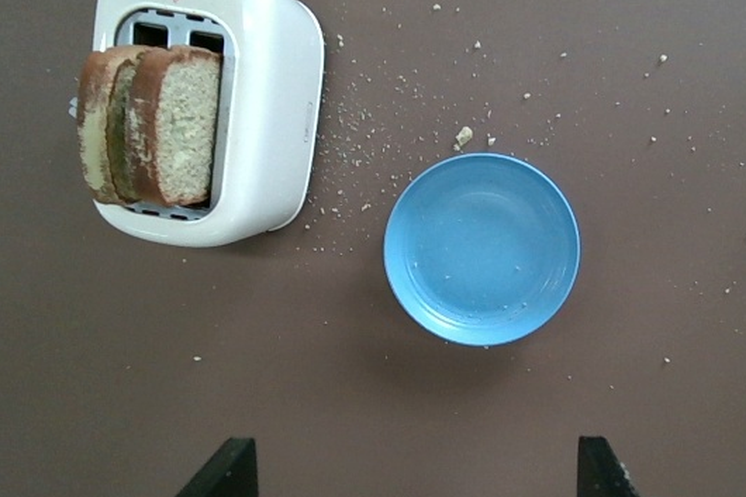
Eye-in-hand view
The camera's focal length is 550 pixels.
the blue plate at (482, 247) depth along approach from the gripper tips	40.7 centimeters
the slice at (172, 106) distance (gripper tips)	28.8 centimeters
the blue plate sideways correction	right: 3.9 centimeters
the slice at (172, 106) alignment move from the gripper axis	left: 16.9 centimeters, then up: 13.2 centimeters
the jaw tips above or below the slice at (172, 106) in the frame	below
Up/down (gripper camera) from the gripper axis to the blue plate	up
